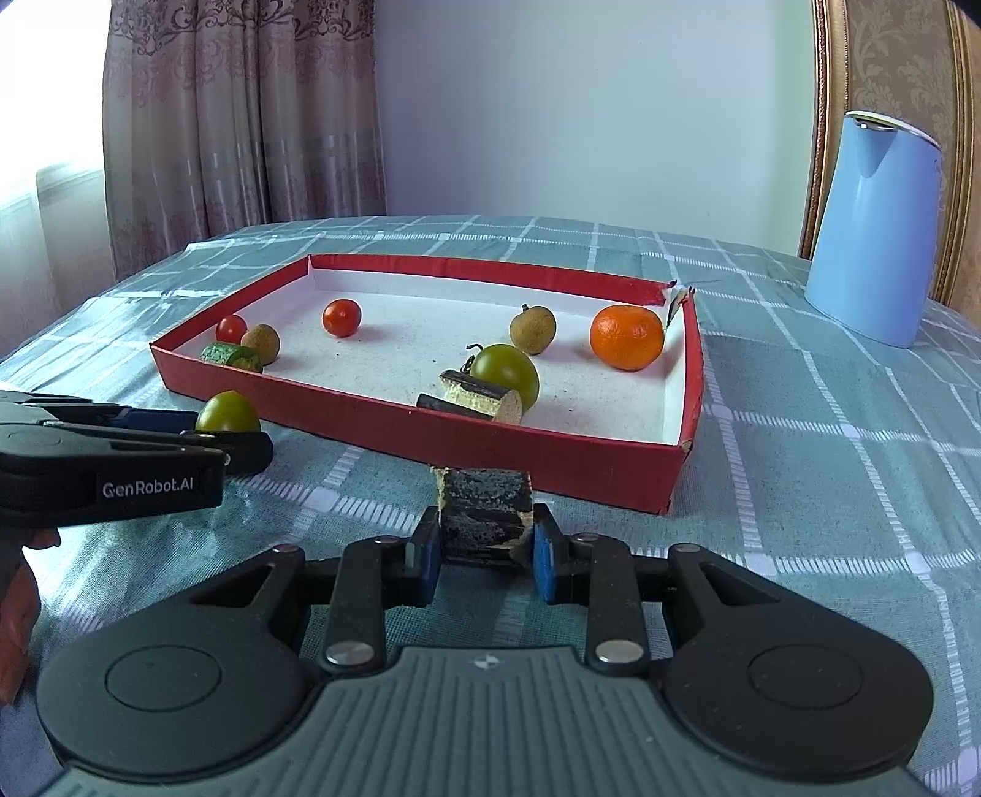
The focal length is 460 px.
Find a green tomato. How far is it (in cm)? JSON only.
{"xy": [498, 363], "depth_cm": 21.5}
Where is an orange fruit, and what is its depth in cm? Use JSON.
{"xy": [625, 333], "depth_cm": 25.4}
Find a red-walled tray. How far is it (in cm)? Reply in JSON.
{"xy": [611, 458], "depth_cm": 16.3}
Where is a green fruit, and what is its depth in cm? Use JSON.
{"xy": [230, 411], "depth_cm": 19.0}
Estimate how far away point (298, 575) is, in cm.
8.1
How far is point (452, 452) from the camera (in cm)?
18.8
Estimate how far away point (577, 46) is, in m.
0.858
